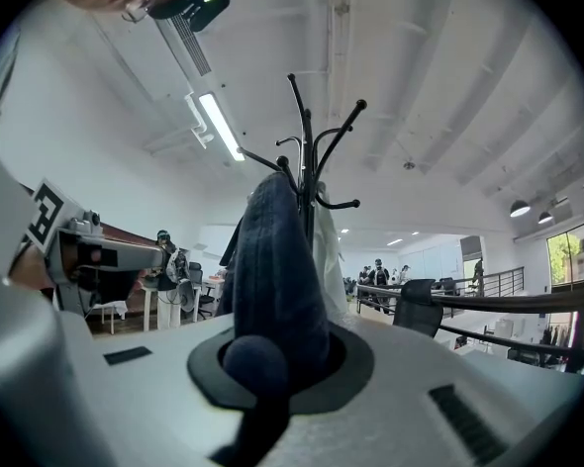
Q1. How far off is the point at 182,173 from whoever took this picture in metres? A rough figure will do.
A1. 2.6

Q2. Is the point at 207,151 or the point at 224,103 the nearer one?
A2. point at 224,103

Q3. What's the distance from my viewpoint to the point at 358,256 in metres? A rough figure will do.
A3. 6.0

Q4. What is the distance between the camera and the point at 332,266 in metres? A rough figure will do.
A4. 0.4

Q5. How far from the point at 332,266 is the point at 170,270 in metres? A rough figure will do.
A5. 2.0

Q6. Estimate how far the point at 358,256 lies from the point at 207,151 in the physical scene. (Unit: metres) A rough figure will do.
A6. 6.2

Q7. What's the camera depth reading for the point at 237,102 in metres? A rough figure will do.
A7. 1.7

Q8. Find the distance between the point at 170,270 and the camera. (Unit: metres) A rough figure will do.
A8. 1.5

